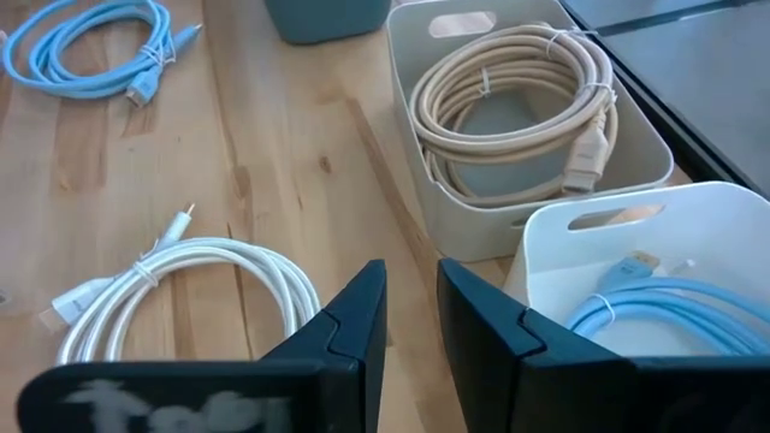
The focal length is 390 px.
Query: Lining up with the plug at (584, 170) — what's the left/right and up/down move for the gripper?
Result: 9.8 centimetres right; 0.5 centimetres up
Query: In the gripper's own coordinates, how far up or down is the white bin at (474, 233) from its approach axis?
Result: 3.7 centimetres down
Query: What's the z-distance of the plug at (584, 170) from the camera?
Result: 21.0 centimetres
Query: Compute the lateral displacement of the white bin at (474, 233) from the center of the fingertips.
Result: 4.5 centimetres right
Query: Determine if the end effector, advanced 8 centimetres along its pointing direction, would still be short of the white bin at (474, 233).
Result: yes
